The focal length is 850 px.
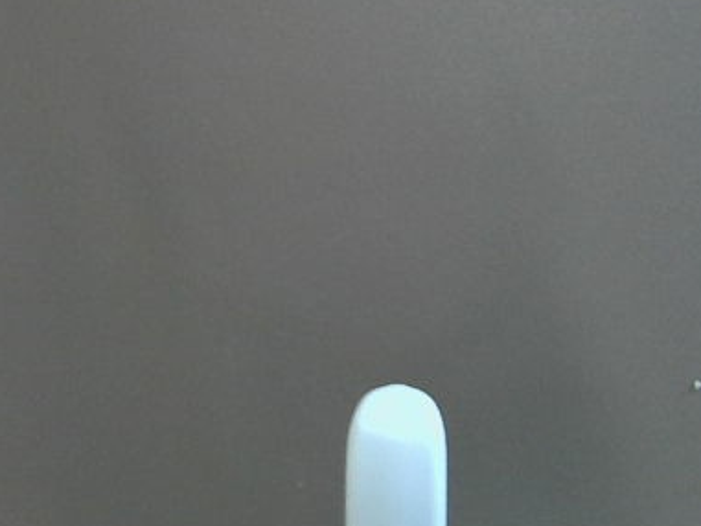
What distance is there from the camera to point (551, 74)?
261 mm

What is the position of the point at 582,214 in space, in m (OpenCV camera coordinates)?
(0.068, -0.014, 0.251)

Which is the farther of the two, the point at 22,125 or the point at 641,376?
the point at 22,125

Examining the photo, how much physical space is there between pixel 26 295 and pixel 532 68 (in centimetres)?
17.5

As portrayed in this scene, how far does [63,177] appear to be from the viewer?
0.277 metres

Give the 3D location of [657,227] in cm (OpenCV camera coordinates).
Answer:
(8.8, -1.0, 24.8)

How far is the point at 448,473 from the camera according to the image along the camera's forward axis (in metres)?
0.242

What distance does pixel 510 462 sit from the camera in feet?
0.789

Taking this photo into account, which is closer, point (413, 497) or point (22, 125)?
point (413, 497)

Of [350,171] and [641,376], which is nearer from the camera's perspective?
[641,376]

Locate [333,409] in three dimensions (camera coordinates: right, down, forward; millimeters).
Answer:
(-5, 43, 250)

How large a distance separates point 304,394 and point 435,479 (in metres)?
0.113

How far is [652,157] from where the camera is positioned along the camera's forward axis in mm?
252

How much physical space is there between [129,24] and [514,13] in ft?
0.418

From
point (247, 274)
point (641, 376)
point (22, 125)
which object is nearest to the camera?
point (641, 376)

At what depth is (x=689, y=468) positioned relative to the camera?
0.234m

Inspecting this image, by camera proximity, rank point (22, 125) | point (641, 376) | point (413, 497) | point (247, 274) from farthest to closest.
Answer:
point (22, 125) > point (247, 274) > point (641, 376) > point (413, 497)

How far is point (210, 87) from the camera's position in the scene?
27.6cm

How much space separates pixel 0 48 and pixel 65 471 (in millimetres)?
146

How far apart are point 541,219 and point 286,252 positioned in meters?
0.077

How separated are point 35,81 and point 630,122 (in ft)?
0.636

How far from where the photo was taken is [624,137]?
10.00 inches

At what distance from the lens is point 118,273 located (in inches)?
10.54
